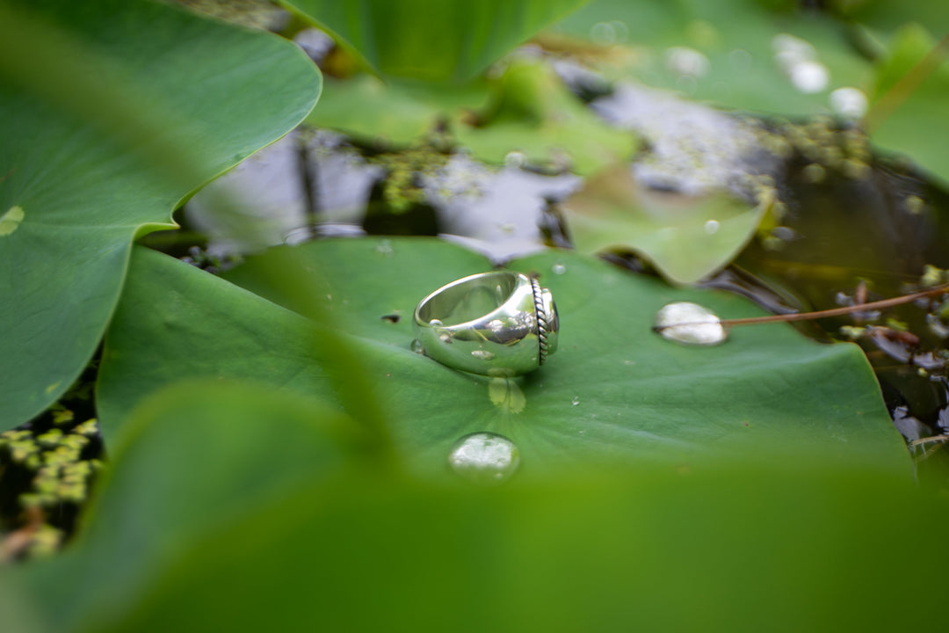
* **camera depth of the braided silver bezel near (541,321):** 16 cm.
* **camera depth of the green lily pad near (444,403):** 16 cm.
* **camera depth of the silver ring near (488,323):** 16 cm.
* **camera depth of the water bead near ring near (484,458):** 15 cm.
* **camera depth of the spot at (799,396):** 17 cm.
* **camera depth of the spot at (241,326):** 16 cm.
